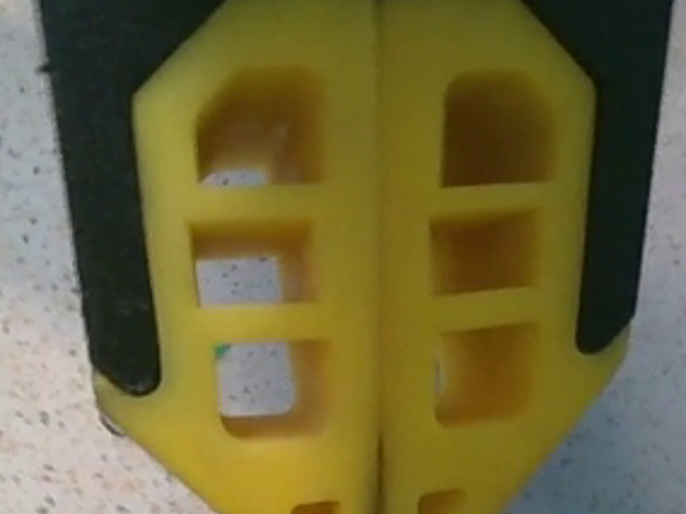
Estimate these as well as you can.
Question: distance camera the spot at pixel (307, 68)
Reply in plain English.
Answer: Along the camera's viewing axis, the spot at pixel (307, 68) is 7.9 cm out.

Question: Does the camera see the spot at pixel (641, 404) from a shorter distance than the spot at pixel (489, 261)?
Answer: No

Question: What's the camera depth reading for the spot at pixel (293, 271)? Reply in plain English.
Answer: The distance between the lens and the spot at pixel (293, 271) is 8.9 cm.

Question: I want to know how far the spot at pixel (307, 68) is from the spot at pixel (641, 404). Reply in plain English.
Answer: The straight-line distance between the spot at pixel (307, 68) and the spot at pixel (641, 404) is 31.9 cm.

Question: How do the spot at pixel (677, 512) and the spot at pixel (278, 223) compare, which is closer to the camera? Reply in plain English.
Answer: In this photo, of the spot at pixel (677, 512) and the spot at pixel (278, 223), the one closer to the camera is the spot at pixel (278, 223).

Question: How far do you reckon the spot at pixel (293, 271) is from the spot at pixel (677, 512)? Reply in plain English.
Answer: Measured in 3D, the distance from the spot at pixel (293, 271) to the spot at pixel (677, 512) is 29.5 cm.

Question: Determine whether the spot at pixel (141, 112) is positioned at a distance of less than 3.9 cm from the camera.
Answer: No

